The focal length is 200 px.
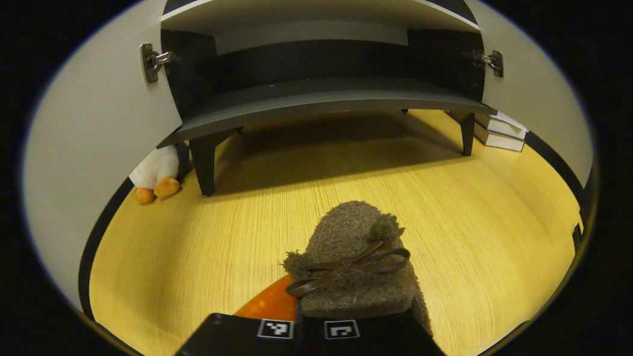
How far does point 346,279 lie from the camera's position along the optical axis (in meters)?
0.088

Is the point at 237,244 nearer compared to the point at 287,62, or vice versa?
the point at 237,244

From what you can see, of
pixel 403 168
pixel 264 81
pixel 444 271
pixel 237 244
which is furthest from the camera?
pixel 264 81

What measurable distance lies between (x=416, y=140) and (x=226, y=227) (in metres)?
0.353

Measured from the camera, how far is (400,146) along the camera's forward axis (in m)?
0.310

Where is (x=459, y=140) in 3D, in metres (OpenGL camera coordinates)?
(0.301, 0.095, -0.321)

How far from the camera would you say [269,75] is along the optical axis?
360mm

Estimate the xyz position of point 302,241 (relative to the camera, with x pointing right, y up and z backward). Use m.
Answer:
(-0.014, -0.074, -0.187)

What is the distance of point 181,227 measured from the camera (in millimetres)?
212

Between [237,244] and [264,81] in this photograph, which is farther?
[264,81]

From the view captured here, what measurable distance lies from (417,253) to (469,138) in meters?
0.260

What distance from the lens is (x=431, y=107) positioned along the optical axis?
19.3 cm

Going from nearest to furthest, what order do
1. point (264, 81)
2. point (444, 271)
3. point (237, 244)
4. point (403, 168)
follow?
point (444, 271), point (237, 244), point (403, 168), point (264, 81)

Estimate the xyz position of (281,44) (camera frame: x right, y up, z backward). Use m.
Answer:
(-0.074, 0.325, -0.313)

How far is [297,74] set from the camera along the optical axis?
0.370 m

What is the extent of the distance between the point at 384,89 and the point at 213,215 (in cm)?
29.8

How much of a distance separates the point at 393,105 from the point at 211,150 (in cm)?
24.3

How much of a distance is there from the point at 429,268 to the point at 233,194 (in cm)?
26.3

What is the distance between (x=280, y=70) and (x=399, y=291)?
0.454 metres

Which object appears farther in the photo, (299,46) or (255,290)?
(299,46)

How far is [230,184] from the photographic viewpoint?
27.2 cm

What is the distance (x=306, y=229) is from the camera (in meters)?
0.200

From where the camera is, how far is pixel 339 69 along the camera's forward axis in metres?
0.374
